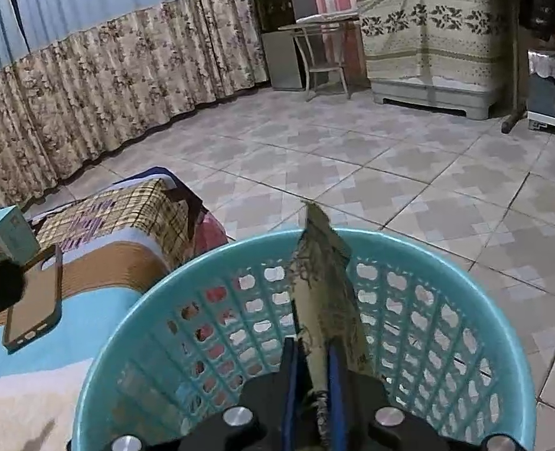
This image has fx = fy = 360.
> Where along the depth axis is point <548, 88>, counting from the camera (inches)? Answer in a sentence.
The distance between the lens and point <548, 88> is 51.0 inches.
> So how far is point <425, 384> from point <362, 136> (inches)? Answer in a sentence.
Point <425, 384> and point <362, 136> sit about 61.4 inches from each other.
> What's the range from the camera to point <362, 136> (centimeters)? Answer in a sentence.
Point <362, 136> sits 167.7 centimeters from the camera.
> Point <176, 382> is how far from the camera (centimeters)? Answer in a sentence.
The range from the camera to point <176, 382> is 24.4 centimeters.
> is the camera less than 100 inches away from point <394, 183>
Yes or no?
Yes
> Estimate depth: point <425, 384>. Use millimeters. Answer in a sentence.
The range from the camera to point <425, 384> is 247 millimeters.
